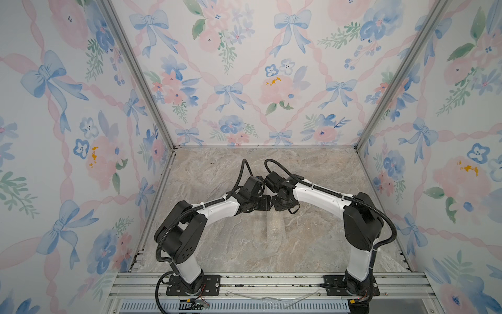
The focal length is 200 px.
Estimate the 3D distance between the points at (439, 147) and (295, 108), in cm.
62.6
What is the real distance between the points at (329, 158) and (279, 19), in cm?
75.3
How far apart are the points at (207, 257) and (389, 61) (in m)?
1.159
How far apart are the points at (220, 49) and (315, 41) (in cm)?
40.4
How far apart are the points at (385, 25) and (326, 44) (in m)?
0.220
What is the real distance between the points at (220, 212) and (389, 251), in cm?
76.9
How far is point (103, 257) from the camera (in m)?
0.702
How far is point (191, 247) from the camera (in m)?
0.483
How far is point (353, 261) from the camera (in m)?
0.612
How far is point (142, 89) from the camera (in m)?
0.924
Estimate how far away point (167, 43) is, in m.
0.814
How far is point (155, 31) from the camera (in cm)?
78.2
